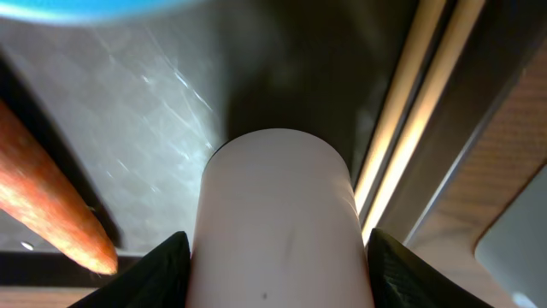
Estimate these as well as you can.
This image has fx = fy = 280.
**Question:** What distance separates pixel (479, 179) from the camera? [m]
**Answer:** about 0.146m

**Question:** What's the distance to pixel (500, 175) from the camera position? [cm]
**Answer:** about 14.6cm

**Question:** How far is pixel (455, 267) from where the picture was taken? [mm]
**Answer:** about 193mm

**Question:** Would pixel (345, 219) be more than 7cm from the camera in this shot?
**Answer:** yep

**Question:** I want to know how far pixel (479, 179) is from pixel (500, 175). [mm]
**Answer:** about 11mm

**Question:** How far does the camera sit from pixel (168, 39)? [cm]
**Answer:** about 9.8cm

